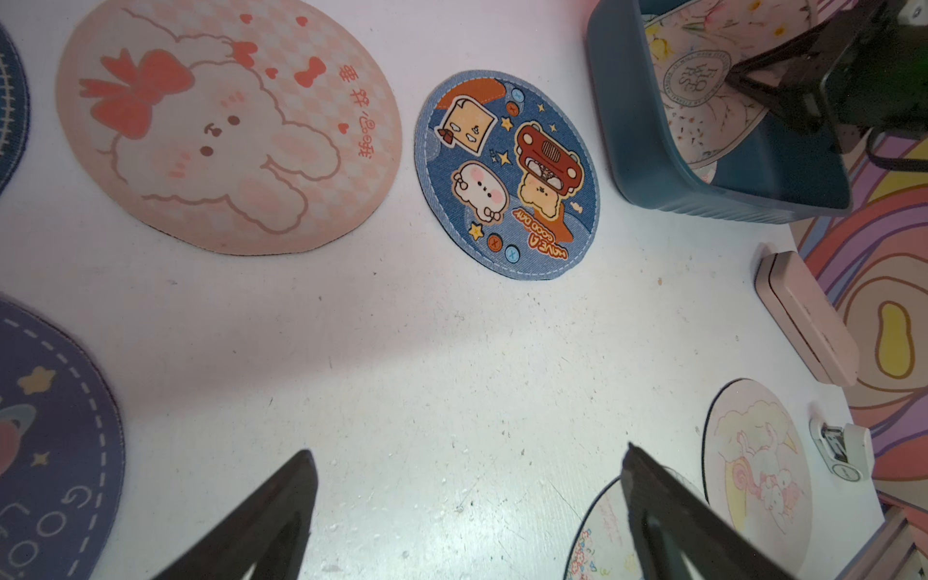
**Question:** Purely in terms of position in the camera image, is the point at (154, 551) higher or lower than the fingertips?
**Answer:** lower

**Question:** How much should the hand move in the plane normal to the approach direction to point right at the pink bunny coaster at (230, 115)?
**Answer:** 0.14 meters left; 0.08 meters up

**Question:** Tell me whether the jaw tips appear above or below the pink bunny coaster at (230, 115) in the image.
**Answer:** below

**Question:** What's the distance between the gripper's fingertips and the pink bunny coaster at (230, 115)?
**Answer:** 0.23 meters

